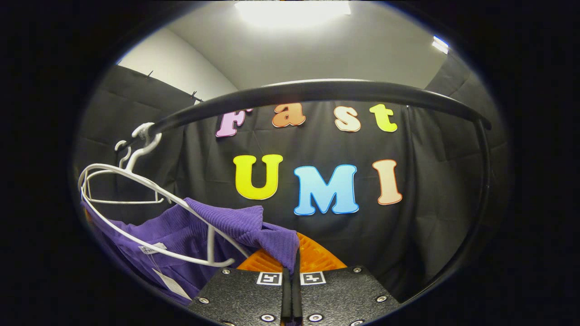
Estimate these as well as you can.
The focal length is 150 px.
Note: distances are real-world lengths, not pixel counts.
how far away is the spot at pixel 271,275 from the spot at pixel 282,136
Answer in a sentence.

They're about 0.952 metres apart.

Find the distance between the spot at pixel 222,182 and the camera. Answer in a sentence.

The depth is 0.893 metres.

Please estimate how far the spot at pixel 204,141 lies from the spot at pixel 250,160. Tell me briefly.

Close to 0.457 metres.

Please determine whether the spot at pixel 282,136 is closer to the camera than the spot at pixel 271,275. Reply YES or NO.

NO

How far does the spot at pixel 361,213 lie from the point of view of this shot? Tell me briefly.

Estimated at 0.729 metres.

